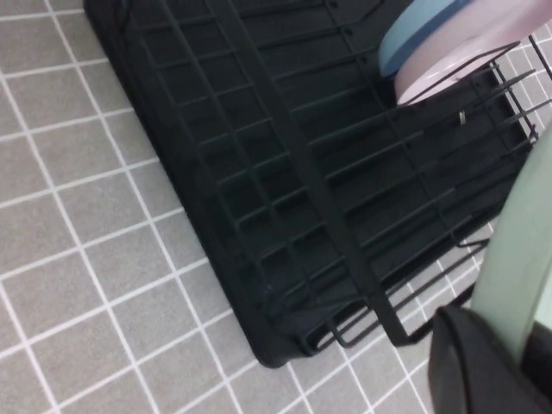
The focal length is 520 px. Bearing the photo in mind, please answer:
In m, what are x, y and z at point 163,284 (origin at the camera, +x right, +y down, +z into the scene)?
(-0.072, 0.047, 0.345)

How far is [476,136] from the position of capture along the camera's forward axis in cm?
53.1

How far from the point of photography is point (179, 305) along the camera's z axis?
34.6 cm

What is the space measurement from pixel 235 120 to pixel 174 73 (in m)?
0.06

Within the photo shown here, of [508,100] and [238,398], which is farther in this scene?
[508,100]

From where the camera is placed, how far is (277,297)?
1.177ft

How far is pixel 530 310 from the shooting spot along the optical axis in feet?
0.30

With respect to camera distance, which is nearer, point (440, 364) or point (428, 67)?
point (440, 364)

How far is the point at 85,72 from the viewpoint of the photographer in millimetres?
360

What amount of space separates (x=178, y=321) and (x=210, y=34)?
0.22 metres

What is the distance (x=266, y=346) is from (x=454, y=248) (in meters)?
0.25

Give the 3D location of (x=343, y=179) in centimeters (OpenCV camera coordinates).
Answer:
(5.8, -2.8, 42.4)

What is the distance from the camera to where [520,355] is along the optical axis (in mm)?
91

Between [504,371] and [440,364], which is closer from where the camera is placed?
[504,371]

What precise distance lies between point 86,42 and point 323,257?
0.23 metres

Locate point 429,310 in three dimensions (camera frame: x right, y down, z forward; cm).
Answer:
(14.3, 8.9, 47.7)

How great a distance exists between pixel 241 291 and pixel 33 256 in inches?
5.11

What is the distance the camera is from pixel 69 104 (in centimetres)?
34.7

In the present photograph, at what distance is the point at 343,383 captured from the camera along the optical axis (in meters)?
0.41

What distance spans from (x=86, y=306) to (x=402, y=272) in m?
0.25

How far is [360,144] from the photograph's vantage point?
1.460 ft

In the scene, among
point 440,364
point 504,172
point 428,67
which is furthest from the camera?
point 504,172

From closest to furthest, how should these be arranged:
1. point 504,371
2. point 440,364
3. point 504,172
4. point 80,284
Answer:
point 504,371 → point 440,364 → point 80,284 → point 504,172
